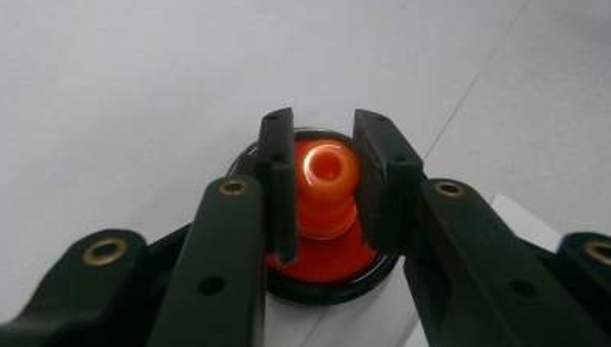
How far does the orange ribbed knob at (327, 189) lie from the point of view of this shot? Somewhere near 3.8in.
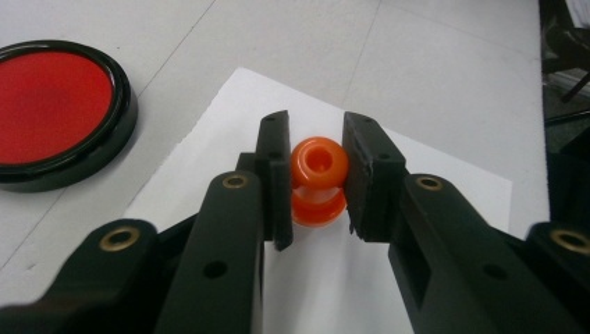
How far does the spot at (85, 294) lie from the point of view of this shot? Somewhere near 1.7in.
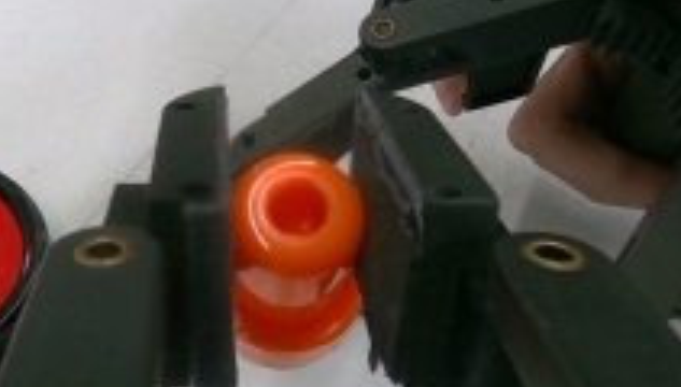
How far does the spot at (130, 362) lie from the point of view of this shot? Somewhere near 2.4in.
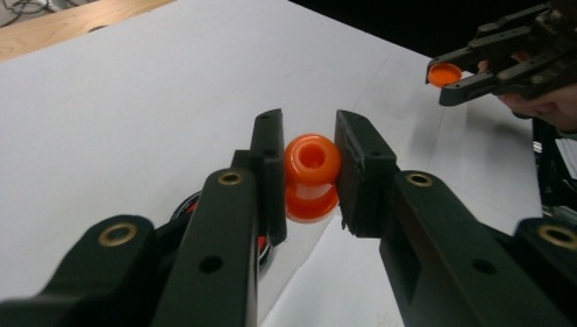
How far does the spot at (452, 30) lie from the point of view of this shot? Somewhere near 19.4in.
